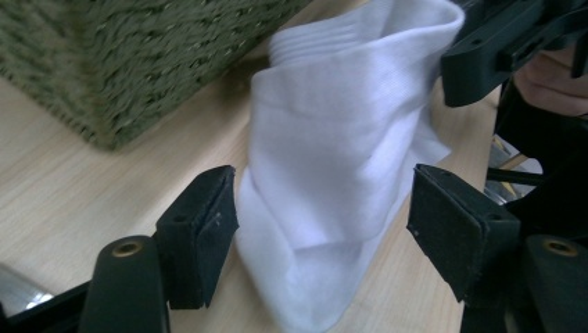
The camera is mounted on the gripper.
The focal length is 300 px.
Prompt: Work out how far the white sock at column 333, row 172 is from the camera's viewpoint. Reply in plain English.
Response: 12.4 centimetres, roughly.

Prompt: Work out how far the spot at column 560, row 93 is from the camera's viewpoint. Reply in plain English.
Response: 16.7 centimetres, roughly.

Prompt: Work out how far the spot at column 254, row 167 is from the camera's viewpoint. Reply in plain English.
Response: 13.7 centimetres, roughly.

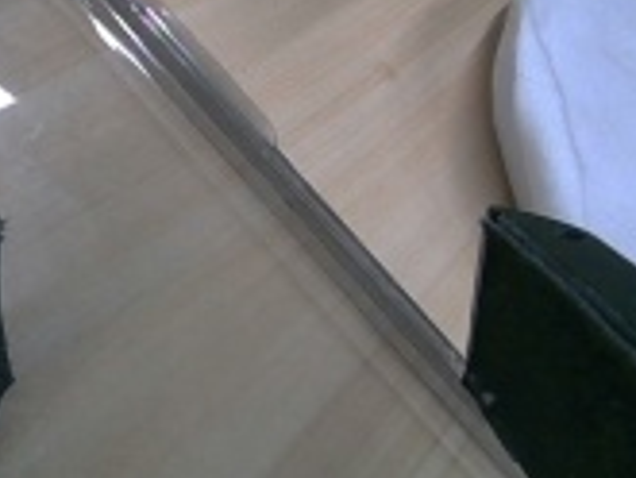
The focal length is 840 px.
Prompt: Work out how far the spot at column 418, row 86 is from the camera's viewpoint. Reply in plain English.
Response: 21.6 centimetres, roughly.

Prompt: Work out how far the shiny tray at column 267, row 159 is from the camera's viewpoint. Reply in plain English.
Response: 17.4 centimetres, roughly.

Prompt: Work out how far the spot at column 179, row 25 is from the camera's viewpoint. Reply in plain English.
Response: 17.5 centimetres, roughly.

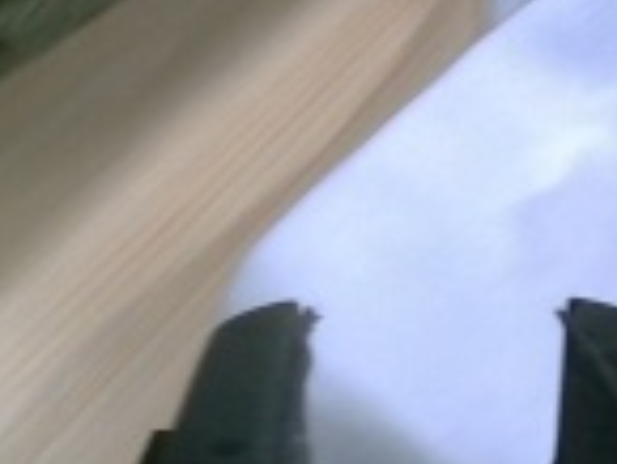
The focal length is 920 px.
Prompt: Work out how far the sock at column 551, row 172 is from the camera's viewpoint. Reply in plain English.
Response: 20.8 centimetres, roughly.

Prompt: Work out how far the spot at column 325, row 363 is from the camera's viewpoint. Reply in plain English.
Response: 14.9 centimetres, roughly.

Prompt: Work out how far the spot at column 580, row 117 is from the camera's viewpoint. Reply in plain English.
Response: 22.0 centimetres, roughly.

